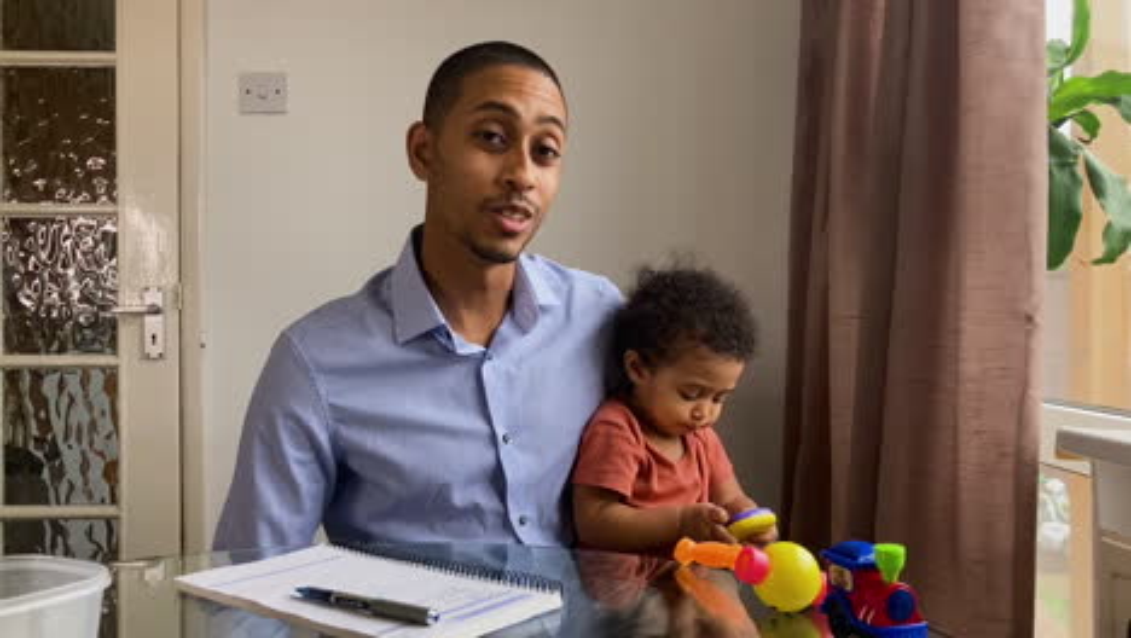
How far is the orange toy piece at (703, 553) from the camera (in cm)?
101.8
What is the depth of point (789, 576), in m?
0.947
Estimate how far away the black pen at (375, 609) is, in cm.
85.1
